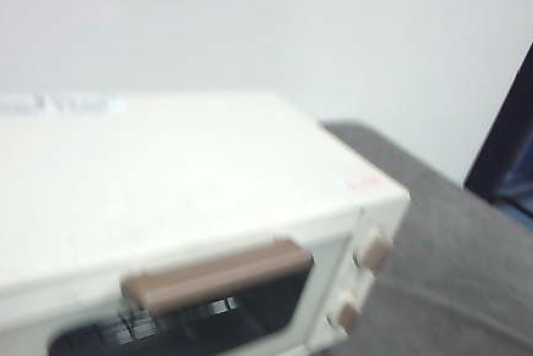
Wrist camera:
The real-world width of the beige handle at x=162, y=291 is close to 25 millimeters.
